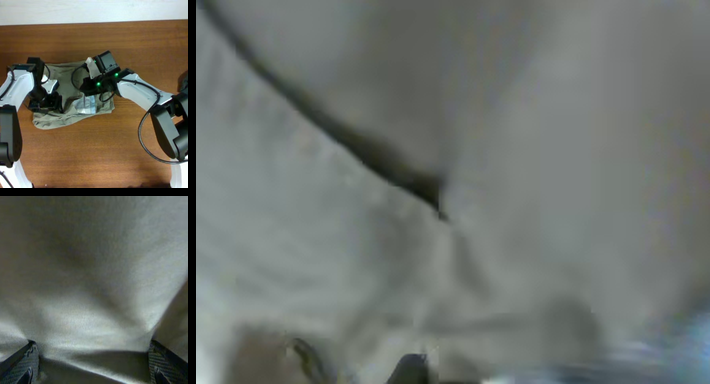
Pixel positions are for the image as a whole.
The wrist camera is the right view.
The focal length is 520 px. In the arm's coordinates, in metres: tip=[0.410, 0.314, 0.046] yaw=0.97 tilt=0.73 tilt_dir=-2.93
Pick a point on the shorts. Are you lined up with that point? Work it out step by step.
Shorts: at (330, 193)
Going straight down, the gripper lands at: (547, 324)
Offset right in the picture ≈ -0.081 m
Offset up in the picture ≈ 0.038 m
Picture right, in the arm's axes = (cos(yaw), sin(yaw)) = (cos(0.97), sin(0.97)) = (0.565, 0.825)
Picture up, in the arm's axes = (-sin(yaw), cos(yaw)) = (-0.825, 0.565)
Move = offset right * picture right + offset up * picture up = -0.081 * (0.565, 0.825) + 0.038 * (-0.825, 0.565) = (-0.077, -0.045) m
New position = tip + move = (0.410, 0.314) + (-0.077, -0.045) = (0.333, 0.269) m
Length of the move = sqrt((-0.077)^2 + (-0.045)^2) = 0.089 m
Lined up (within 0.02 m)? 0.089 >= 0.02, so no
